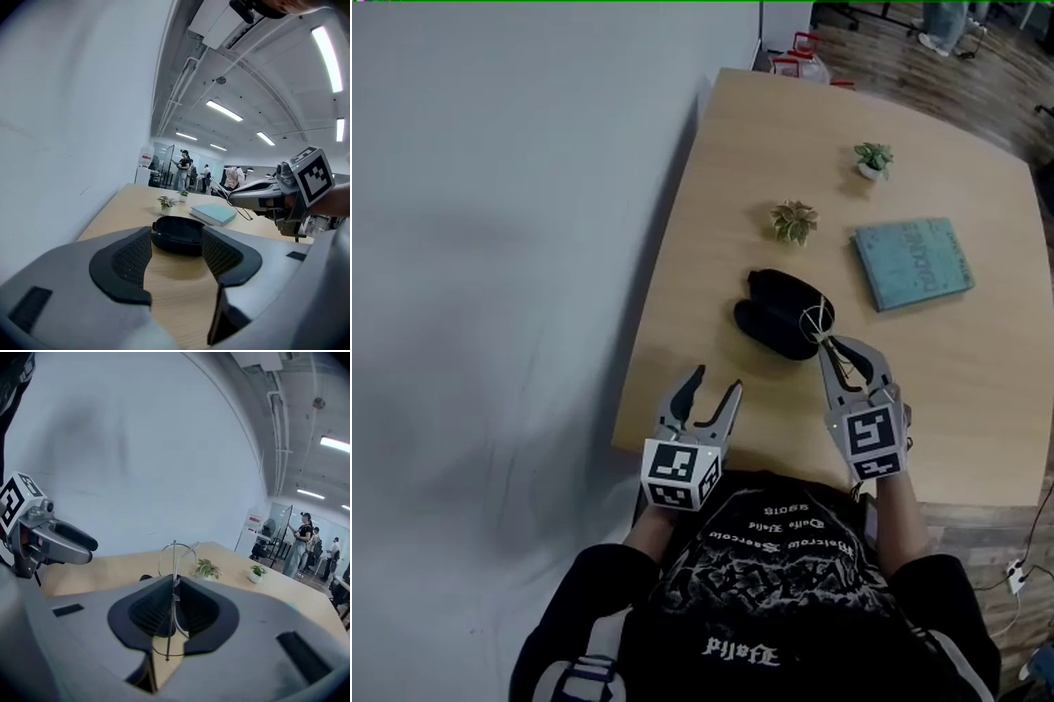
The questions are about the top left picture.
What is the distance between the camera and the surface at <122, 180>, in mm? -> 952 mm
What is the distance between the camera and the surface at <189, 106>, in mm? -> 3691 mm
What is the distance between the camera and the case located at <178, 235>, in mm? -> 297 mm
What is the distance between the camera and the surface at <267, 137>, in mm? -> 3019 mm
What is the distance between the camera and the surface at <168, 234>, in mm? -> 288 mm
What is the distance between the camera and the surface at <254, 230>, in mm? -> 393 mm
